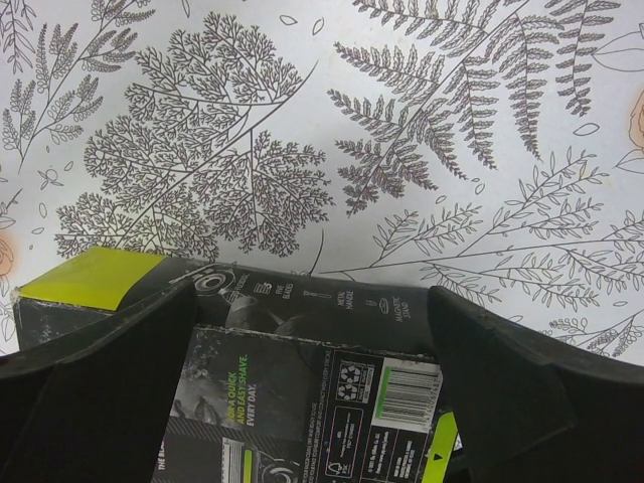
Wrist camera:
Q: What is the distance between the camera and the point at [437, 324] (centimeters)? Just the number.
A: 13.6
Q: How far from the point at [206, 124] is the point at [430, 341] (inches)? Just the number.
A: 5.1
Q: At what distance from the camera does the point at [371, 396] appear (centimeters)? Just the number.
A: 14.8
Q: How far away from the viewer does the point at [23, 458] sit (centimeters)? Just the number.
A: 6.7
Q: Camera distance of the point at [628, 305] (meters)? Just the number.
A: 0.182
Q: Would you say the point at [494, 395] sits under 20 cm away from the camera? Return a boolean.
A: true
